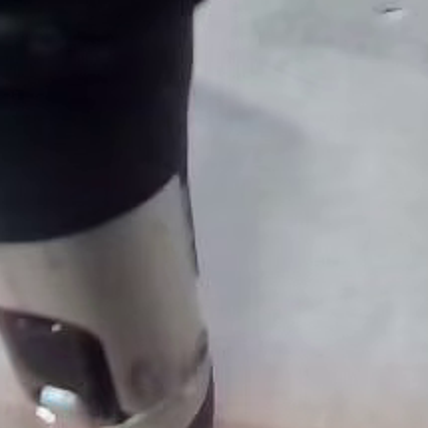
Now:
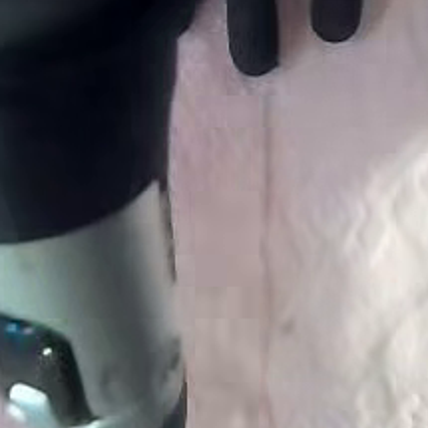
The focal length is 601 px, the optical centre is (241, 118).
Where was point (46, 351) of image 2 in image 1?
on the gripper
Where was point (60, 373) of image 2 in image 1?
on the gripper
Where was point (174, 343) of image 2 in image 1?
on the gripper
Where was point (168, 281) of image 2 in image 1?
on the gripper
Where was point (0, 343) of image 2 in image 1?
on the gripper
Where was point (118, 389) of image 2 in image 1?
on the gripper
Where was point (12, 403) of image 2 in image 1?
on the gripper
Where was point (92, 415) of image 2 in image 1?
on the gripper
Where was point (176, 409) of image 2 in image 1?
on the gripper
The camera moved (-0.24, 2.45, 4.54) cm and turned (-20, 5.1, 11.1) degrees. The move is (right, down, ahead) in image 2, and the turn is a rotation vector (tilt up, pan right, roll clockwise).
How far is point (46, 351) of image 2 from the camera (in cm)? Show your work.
Match in image 1: it moves with the camera, so can't triangulate
Estimated depth ≈ 6.6 cm
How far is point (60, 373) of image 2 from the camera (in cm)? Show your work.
Match in image 1: it moves with the camera, so can't triangulate
Estimated depth ≈ 6.8 cm
